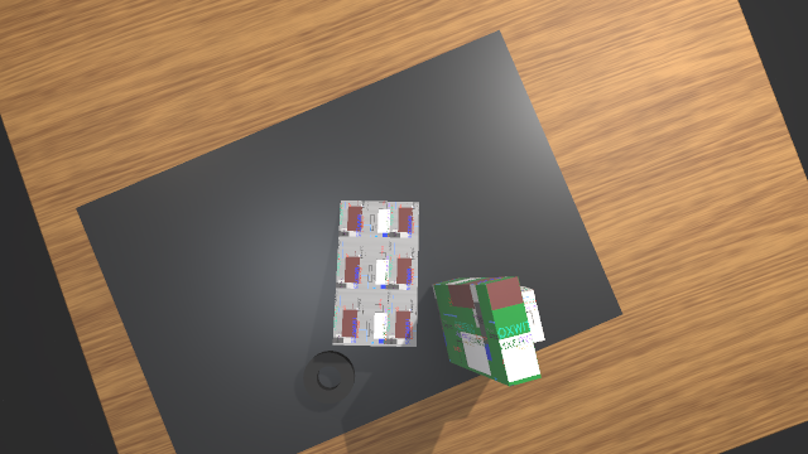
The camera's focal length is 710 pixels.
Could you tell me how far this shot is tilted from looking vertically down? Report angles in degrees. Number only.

2

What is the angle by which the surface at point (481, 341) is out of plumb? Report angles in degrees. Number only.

12

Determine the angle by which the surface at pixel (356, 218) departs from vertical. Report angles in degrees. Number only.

73

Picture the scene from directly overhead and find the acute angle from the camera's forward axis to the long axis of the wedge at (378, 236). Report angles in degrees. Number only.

3

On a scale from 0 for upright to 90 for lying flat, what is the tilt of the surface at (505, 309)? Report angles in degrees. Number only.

78

